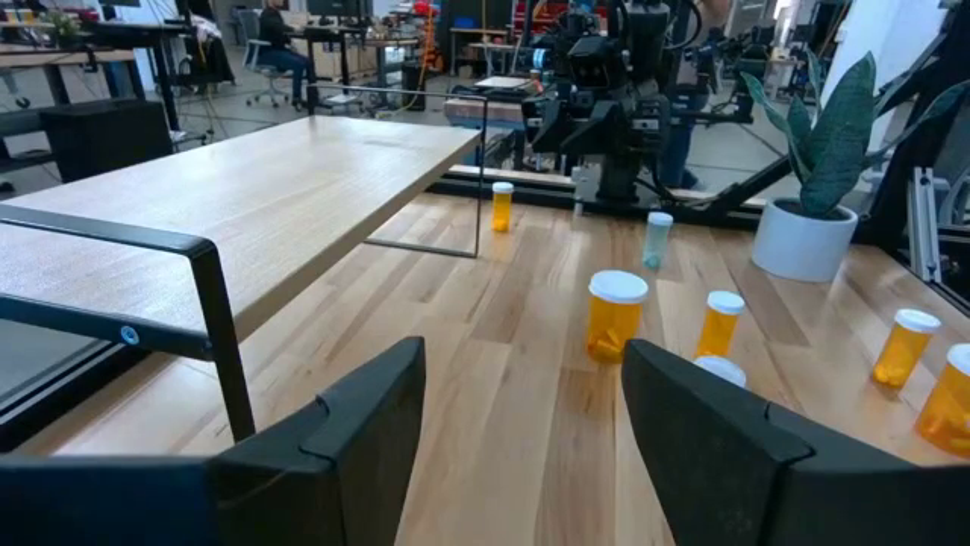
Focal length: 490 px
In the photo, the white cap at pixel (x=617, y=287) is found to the right of the gripper.
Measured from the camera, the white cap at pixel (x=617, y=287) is 389mm away.
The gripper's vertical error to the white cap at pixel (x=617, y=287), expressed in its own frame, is 85mm down.
